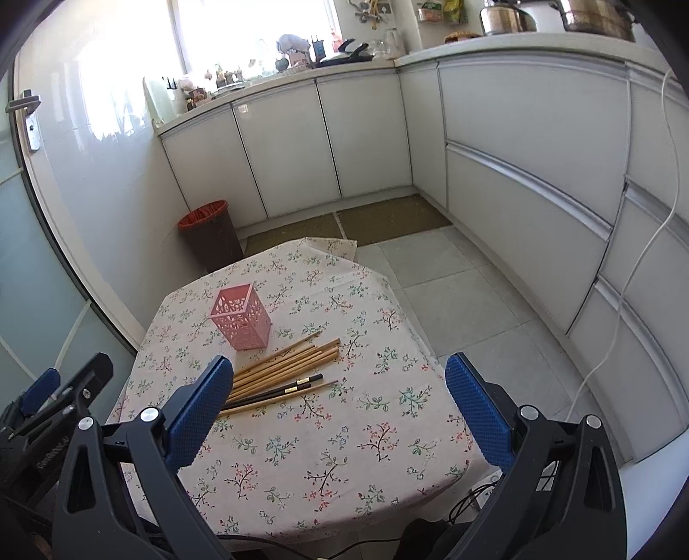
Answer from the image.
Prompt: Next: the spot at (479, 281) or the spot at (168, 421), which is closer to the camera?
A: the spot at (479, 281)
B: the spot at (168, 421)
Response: B: the spot at (168, 421)

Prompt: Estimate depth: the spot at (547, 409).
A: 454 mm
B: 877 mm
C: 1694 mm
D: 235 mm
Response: A: 454 mm

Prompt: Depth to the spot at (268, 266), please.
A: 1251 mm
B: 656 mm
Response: B: 656 mm

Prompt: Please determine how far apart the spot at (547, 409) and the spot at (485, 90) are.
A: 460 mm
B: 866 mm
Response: B: 866 mm

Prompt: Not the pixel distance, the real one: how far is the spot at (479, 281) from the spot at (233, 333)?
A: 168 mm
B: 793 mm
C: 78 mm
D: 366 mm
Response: B: 793 mm

